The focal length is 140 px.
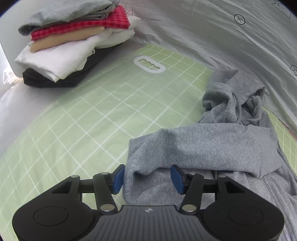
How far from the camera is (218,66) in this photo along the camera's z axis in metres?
0.34

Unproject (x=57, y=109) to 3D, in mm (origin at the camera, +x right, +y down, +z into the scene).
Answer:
(-197, -57, 252)

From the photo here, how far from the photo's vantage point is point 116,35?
29.7 centimetres

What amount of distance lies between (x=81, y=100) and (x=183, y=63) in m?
0.29

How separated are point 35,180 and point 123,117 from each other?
0.20m

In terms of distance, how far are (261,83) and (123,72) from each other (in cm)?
36.6

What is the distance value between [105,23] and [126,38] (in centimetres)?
14.3

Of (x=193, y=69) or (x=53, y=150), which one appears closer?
(x=53, y=150)

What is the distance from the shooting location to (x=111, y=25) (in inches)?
8.65

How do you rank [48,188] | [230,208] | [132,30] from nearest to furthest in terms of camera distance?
[230,208]
[48,188]
[132,30]

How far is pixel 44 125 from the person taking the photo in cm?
23.0

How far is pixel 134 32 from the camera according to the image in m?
0.36

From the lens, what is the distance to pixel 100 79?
30.1cm

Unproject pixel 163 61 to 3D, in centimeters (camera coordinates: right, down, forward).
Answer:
(4.4, -21.0, 35.4)

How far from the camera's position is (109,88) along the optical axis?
0.935ft

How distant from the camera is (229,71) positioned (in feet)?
0.99

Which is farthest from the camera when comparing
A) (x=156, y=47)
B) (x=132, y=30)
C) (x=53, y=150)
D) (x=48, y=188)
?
(x=156, y=47)

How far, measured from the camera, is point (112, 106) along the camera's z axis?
0.26m

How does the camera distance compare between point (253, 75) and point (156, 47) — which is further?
point (156, 47)

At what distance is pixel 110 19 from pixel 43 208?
1.083ft

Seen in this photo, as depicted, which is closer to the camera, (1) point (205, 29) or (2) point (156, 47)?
(1) point (205, 29)

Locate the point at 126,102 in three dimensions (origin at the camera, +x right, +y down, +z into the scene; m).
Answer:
(-0.044, -0.064, 0.265)

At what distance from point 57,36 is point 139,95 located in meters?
0.24
